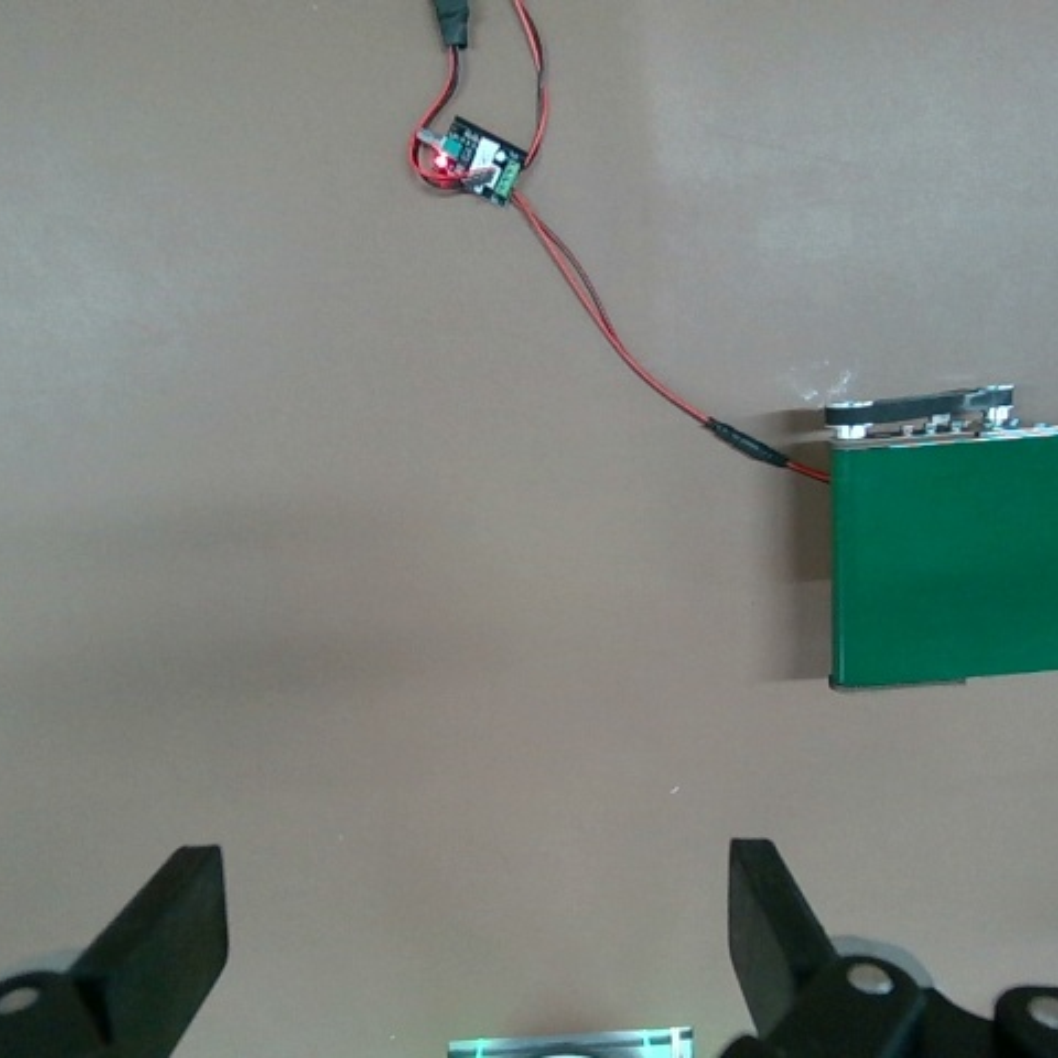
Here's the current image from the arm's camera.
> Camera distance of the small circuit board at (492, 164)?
About 515 mm
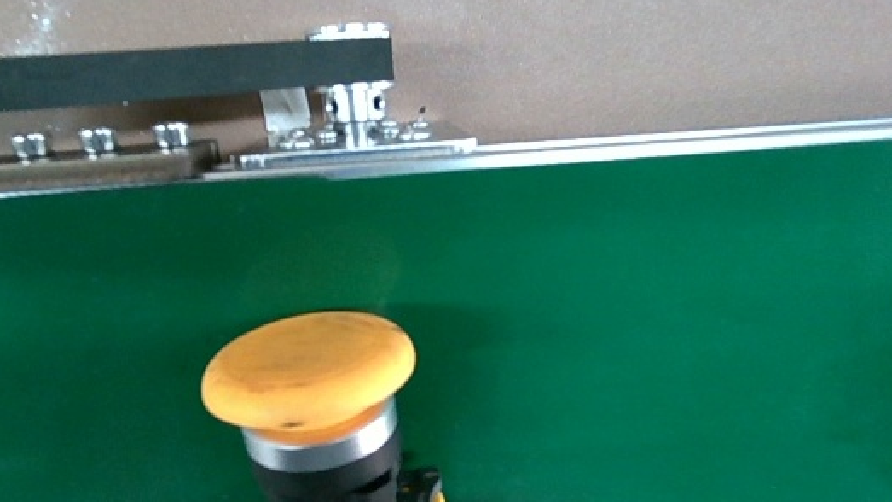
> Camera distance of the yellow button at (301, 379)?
About 111 mm
